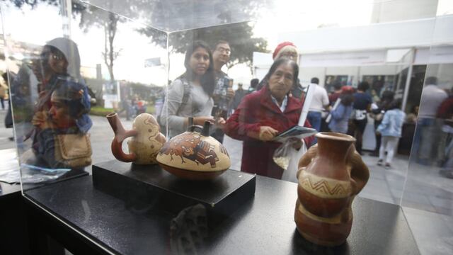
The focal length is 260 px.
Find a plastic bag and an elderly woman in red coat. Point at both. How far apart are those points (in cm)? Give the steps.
Plastic bag: at (289, 159), depth ≈ 147.9 cm
Elderly woman in red coat: at (267, 119), depth ≈ 149.7 cm
Offset in the image plane ≈ 25.5 cm
Depth offset = 149.7 − 147.9 = 1.8 cm
Straight-line distance = √(offset in the image plane² + depth offset²) = √(25.5² + 1.8²) = 25.6 cm
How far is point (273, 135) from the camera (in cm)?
145.1
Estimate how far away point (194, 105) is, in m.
1.791
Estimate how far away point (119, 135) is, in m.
1.080
